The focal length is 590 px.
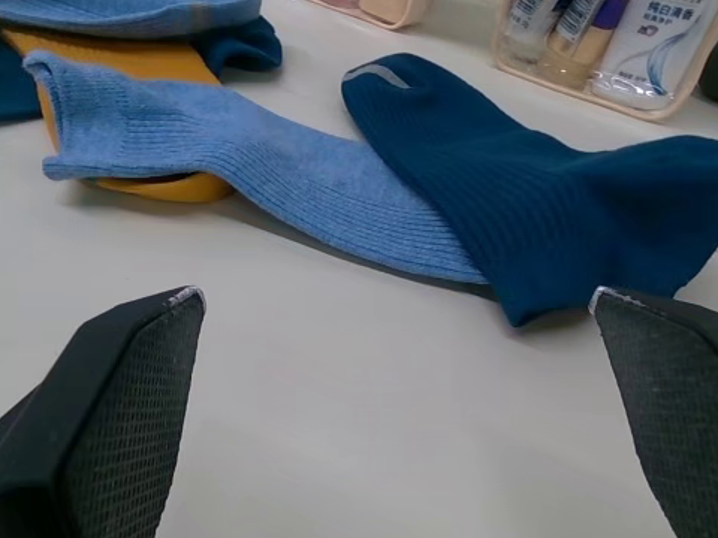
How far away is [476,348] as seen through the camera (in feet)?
0.581

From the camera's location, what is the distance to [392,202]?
0.219 meters

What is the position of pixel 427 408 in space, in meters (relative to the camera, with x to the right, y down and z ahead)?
(0.018, 0.037, 0.159)

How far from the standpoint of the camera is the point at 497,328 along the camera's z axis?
0.185 m

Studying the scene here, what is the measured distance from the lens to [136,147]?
0.207 m

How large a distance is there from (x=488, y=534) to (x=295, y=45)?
11.37 inches

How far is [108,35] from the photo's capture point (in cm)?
27.6

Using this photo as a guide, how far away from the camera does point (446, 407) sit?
160 millimetres

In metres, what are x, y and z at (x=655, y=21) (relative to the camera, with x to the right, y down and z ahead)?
(0.160, -0.133, 0.309)

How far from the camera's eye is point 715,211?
183mm

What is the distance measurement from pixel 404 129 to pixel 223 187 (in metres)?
0.093

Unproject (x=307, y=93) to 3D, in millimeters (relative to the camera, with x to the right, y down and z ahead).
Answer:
(-26, -88, 289)

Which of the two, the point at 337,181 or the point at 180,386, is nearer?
the point at 180,386

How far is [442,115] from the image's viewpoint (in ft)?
0.918

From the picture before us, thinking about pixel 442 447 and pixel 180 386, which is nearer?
pixel 180 386

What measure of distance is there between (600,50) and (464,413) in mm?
261

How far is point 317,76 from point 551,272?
0.588 ft

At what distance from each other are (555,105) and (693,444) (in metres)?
0.288

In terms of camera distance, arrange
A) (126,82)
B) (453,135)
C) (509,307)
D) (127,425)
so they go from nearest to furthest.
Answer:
(127,425) < (509,307) < (126,82) < (453,135)

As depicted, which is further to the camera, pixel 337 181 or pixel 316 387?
pixel 337 181

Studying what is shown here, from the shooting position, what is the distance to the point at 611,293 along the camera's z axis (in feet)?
0.325

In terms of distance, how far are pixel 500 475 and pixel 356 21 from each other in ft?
1.085

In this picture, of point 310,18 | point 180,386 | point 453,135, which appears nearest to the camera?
point 180,386
